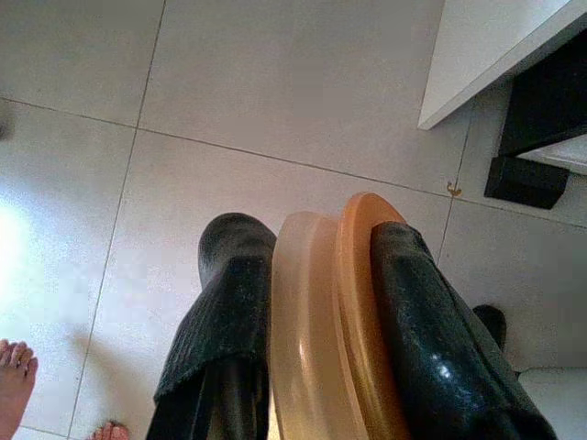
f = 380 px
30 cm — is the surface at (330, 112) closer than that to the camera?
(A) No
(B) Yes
(A)

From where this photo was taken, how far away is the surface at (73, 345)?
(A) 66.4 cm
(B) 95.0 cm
(A)

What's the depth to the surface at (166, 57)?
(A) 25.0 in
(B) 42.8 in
(A)

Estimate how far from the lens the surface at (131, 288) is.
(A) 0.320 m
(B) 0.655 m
(B)

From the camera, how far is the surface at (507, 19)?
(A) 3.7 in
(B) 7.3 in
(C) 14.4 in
(C)

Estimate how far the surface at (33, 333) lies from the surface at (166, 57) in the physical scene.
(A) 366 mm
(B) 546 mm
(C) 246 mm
(B)

